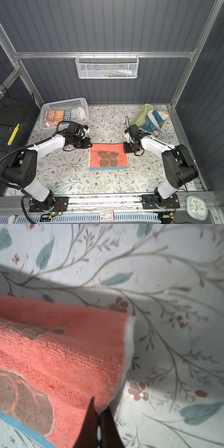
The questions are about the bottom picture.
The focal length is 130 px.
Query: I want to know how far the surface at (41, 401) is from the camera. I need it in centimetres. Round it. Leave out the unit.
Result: 14
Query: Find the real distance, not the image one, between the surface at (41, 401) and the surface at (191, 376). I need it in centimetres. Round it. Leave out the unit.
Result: 16
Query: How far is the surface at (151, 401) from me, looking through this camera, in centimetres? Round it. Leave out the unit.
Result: 12
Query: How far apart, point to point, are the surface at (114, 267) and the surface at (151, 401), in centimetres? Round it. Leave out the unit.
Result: 12
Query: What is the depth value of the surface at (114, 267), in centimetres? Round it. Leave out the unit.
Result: 11
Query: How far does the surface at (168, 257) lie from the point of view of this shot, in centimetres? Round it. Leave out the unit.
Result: 10
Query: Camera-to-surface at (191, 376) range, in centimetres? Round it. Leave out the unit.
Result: 11
